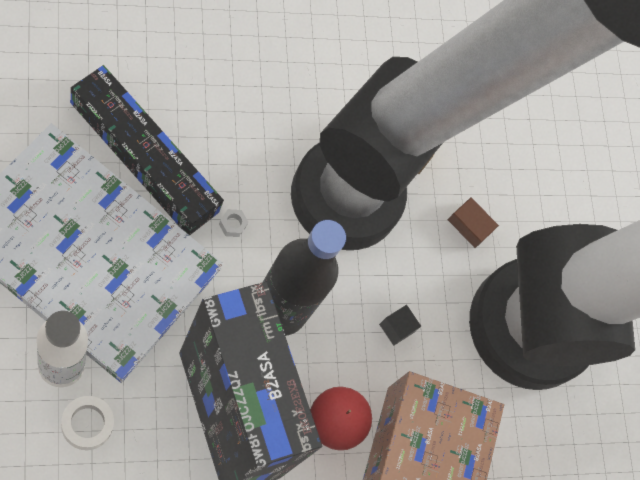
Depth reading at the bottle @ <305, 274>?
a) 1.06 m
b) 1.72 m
a)
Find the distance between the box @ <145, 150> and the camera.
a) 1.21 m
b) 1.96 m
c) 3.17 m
a)
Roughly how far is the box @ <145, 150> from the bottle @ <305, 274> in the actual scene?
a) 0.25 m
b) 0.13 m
a)
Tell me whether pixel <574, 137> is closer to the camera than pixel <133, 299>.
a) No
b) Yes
a)
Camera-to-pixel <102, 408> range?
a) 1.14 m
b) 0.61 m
a)
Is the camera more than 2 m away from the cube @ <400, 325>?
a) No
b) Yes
a)
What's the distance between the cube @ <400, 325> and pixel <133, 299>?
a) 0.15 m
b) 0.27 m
b)
